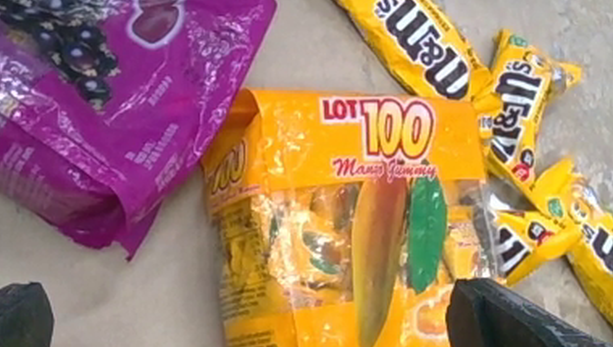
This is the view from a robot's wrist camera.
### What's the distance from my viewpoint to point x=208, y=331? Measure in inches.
approximately 12.6 in

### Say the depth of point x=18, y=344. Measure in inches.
approximately 5.1 in

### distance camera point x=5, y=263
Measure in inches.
approximately 11.1 in

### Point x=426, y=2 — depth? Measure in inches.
approximately 16.7 in

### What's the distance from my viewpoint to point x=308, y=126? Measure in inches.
approximately 11.8 in

